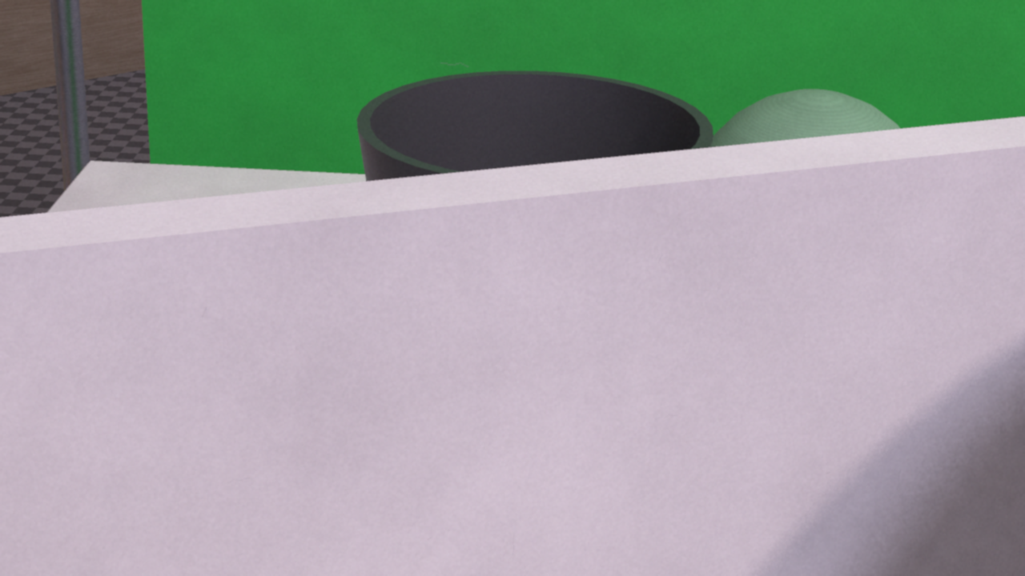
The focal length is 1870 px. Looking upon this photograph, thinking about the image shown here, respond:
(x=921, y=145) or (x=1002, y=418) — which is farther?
(x=1002, y=418)

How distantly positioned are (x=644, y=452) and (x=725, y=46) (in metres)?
0.450

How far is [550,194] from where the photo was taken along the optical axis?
275mm

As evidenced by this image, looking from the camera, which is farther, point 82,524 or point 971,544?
point 971,544

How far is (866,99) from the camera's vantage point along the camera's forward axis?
732 mm

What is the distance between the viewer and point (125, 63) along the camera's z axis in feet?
11.690

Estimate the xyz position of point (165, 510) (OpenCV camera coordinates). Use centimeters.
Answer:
(-5.1, 3.2, 27.3)

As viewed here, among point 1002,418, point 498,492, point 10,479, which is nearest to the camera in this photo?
point 10,479

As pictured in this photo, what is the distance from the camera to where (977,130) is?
1.013 feet

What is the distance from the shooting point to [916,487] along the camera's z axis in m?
0.322

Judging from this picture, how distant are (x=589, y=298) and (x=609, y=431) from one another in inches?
0.94

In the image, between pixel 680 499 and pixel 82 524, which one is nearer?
pixel 82 524

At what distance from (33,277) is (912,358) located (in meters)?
0.144

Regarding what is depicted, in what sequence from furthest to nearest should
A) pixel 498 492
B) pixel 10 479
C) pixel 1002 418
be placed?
pixel 1002 418 > pixel 498 492 > pixel 10 479

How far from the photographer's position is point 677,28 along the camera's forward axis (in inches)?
28.60

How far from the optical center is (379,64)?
0.741m

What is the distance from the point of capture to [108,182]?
2.025 feet

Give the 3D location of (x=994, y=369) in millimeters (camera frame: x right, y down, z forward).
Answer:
(82, 14, 318)

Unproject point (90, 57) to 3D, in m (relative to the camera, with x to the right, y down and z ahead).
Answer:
(-0.792, -0.434, 3.512)

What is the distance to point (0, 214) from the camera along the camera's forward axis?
2.882m

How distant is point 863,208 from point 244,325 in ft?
0.327

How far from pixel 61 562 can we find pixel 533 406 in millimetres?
74

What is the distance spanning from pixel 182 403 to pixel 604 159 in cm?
7.5
